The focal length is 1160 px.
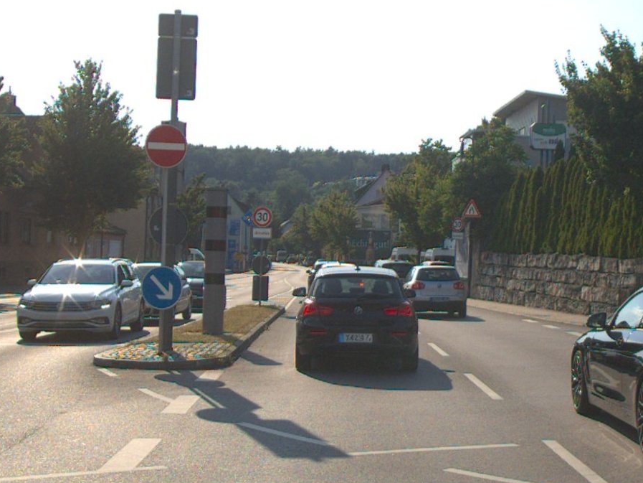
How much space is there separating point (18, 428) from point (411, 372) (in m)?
6.80

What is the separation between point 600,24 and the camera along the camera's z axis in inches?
1191

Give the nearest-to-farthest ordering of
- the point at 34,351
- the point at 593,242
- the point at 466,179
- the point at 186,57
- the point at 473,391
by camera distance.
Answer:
the point at 473,391, the point at 186,57, the point at 34,351, the point at 593,242, the point at 466,179

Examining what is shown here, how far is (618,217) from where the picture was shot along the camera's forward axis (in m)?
35.5

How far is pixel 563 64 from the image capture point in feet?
103

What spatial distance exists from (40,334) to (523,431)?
14.6m

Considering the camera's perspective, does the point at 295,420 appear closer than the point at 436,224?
Yes

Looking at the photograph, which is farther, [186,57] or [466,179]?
[466,179]

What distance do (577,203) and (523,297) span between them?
4.92 meters

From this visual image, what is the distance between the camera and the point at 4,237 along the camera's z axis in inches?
2330

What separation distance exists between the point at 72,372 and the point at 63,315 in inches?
228

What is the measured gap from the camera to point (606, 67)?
30.7m

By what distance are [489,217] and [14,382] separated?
39.9 meters

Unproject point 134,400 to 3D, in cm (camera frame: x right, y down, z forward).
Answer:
(-204, 166, 1269)

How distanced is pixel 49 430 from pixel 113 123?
2054 inches

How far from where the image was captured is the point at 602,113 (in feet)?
97.1

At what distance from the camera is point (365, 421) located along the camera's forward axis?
11.3m

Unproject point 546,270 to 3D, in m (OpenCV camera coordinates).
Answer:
(8.06, 0.98, 41.11)

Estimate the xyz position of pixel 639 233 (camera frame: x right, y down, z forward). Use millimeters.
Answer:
(9371, -217, 33809)

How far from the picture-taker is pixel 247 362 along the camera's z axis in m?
17.5

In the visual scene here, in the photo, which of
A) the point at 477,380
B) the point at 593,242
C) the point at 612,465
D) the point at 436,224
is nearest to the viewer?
the point at 612,465

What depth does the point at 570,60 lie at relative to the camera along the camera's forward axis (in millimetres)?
31479

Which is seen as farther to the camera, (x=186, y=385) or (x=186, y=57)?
(x=186, y=57)
